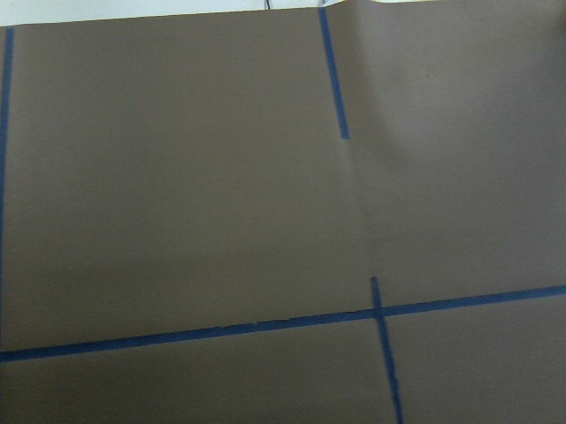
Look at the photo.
The photo places the surface at [141, 263] at a depth of 446 mm.
The Euclidean distance from the surface at [364, 349] to the surface at [338, 116] measures 272 mm.
The distance between the camera and the surface at [150, 296] comes out to 437 mm.
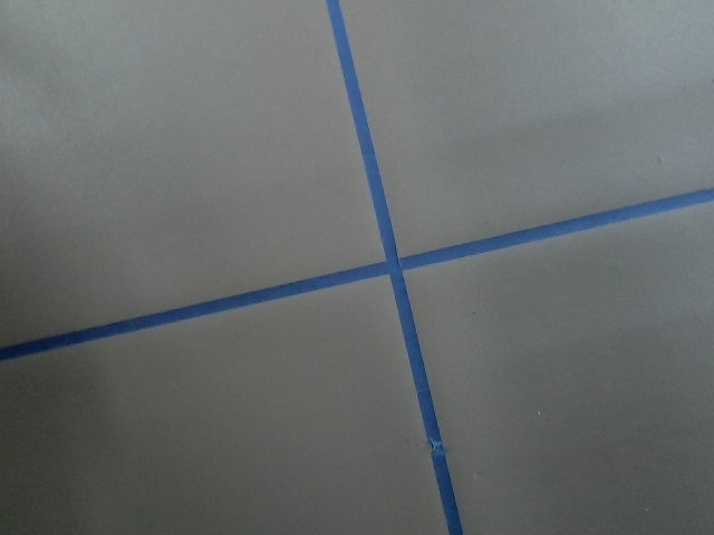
The photo places the surface at [51, 411] at a depth of 388 mm.
The Euclidean distance from the surface at [678, 427] to the surface at [679, 104] measures 233 mm.
The distance between the camera and the surface at [338, 361] comes out to 380 mm.
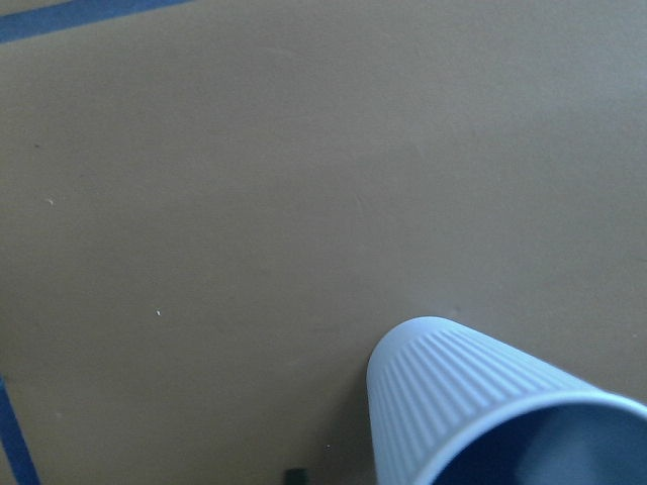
The photo places the surface at [374, 71] at a depth of 200 mm.
The Euclidean distance from the surface at [134, 326] to the surface at [86, 290] measures 25 mm.
The distance between the camera and the surface at [437, 79] comes out to 203 mm.
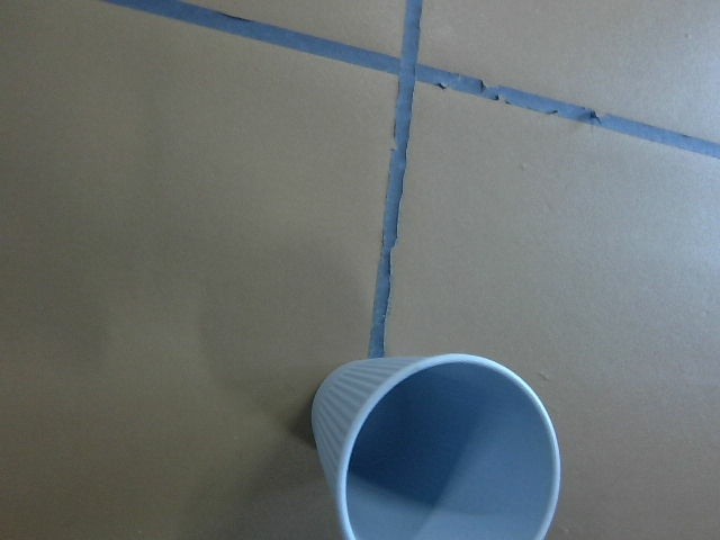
The photo places the surface at [115, 177] at a depth of 249 mm.
The Euclidean distance from the surface at [527, 200] to the surface at [515, 357] measures 94 mm.
The distance between the camera and the surface at [51, 231] comes out to 240 mm.
